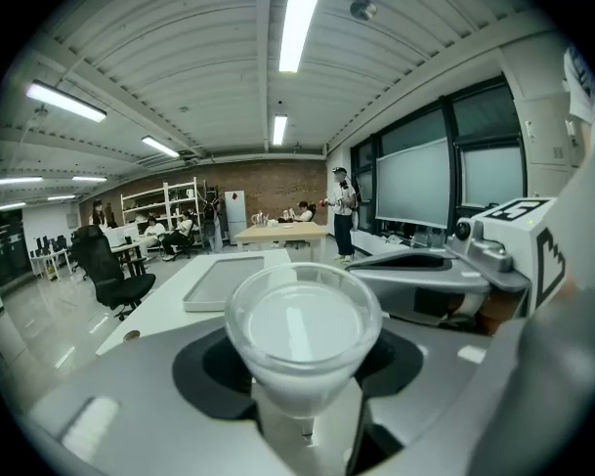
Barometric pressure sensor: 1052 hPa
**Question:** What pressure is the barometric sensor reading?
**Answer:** 1052 hPa

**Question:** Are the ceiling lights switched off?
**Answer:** No, the ceiling lights are on.

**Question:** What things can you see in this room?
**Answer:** A cup, tray, tables, office chair, shelves, windows and people

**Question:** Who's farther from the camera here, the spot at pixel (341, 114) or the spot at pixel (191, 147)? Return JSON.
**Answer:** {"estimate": "spot at pixel (191, 147)"}

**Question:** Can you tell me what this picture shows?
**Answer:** A gripper holds a clear cup with whitish contents near a white table with a tray, in a workshop-like room with people in the background.

